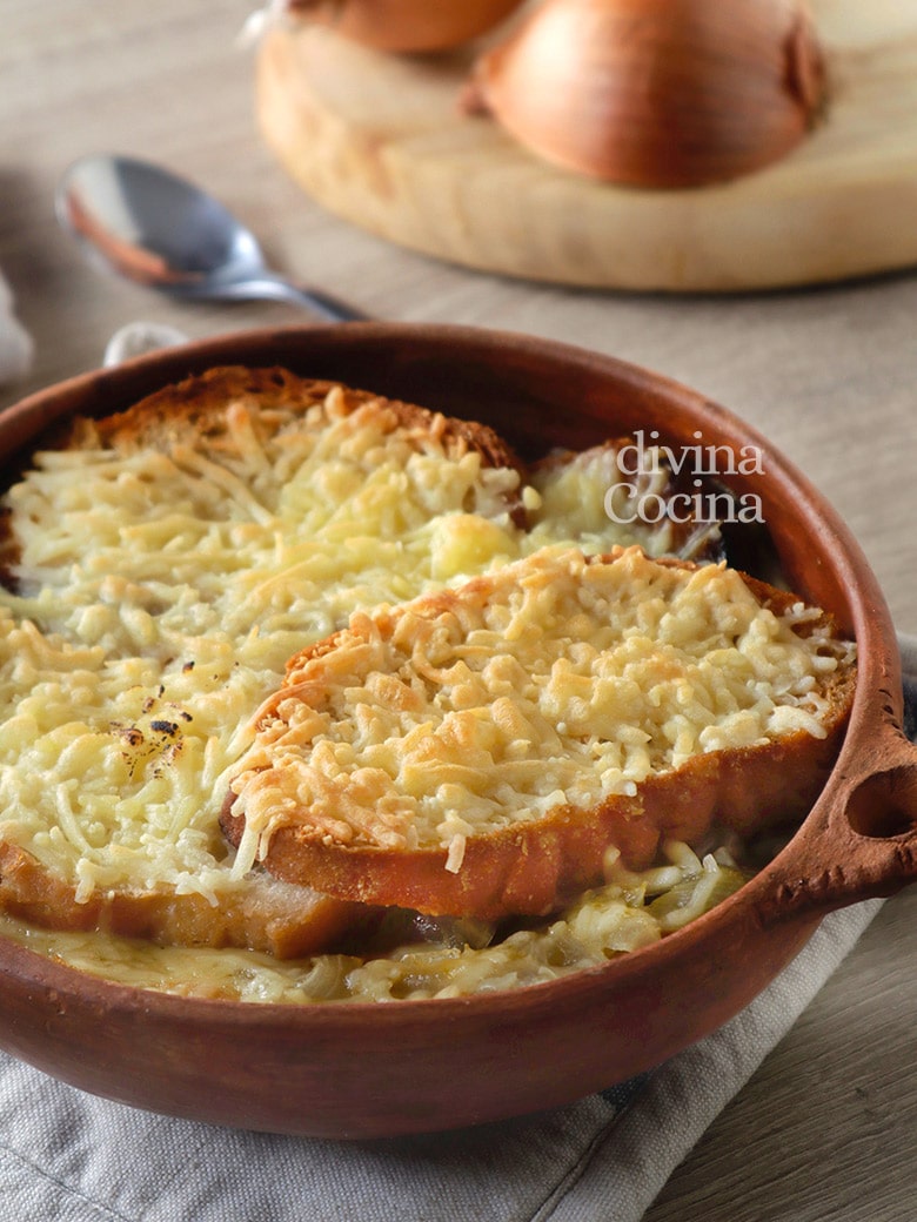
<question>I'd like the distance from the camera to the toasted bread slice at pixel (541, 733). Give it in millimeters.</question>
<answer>342</answer>
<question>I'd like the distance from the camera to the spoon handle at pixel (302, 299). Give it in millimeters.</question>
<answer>525</answer>
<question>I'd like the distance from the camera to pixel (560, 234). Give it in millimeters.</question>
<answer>519</answer>
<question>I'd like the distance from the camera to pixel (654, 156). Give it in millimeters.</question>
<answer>506</answer>
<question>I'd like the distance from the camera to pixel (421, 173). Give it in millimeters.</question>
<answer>526</answer>
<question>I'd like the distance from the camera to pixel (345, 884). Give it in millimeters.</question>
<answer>325</answer>
